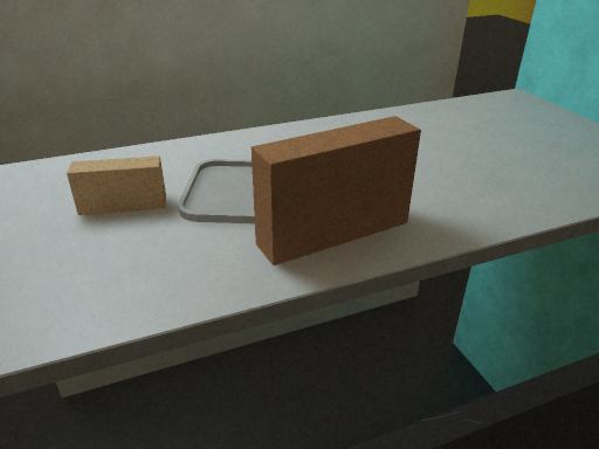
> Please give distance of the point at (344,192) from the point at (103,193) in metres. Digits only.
0.349
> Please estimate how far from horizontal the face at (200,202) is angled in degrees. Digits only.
0
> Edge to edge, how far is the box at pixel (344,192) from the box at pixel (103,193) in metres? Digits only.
0.168
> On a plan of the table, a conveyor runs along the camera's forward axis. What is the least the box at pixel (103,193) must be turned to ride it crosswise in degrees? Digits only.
10
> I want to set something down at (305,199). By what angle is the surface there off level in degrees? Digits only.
90
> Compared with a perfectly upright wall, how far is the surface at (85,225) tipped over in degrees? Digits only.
90
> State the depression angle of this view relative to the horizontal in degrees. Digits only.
33
